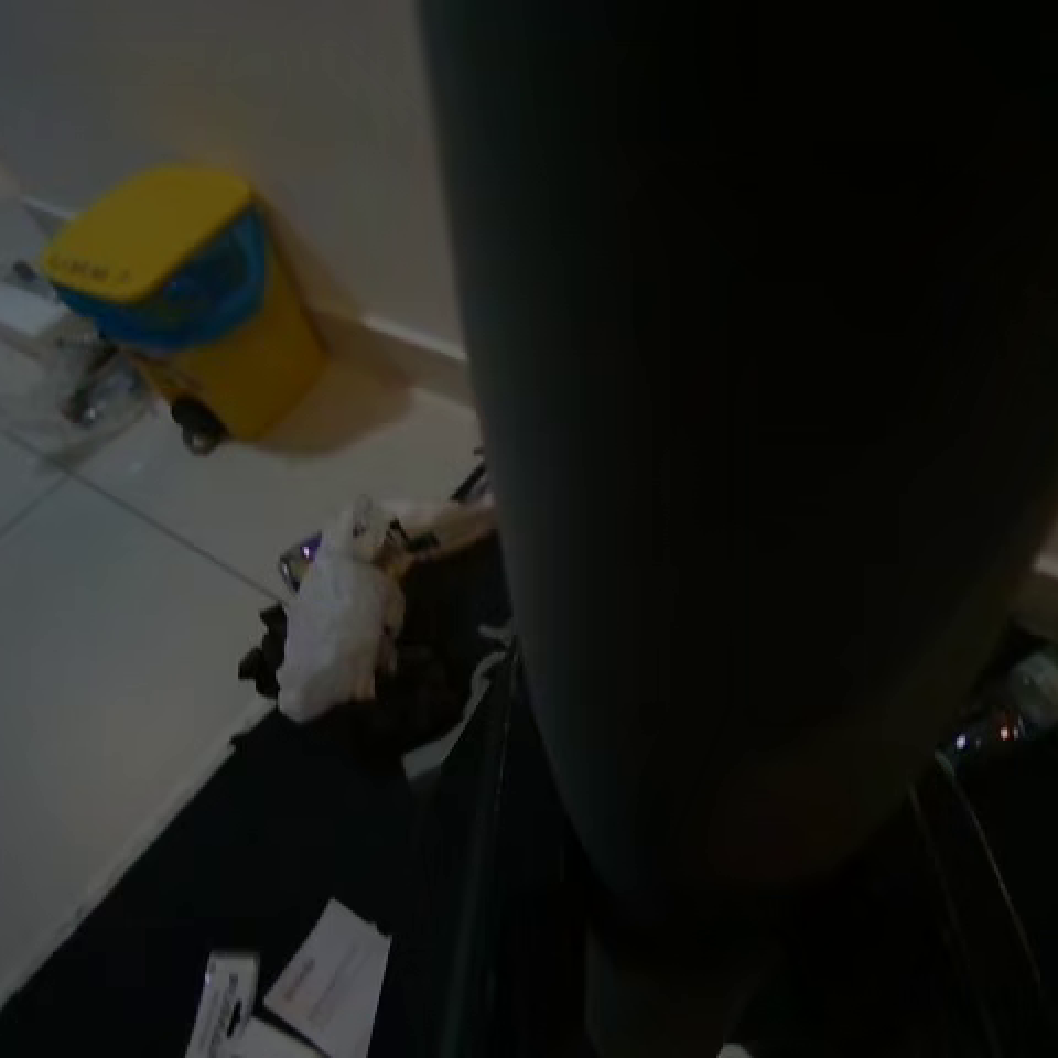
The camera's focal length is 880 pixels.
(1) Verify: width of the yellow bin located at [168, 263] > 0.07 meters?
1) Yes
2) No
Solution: 1
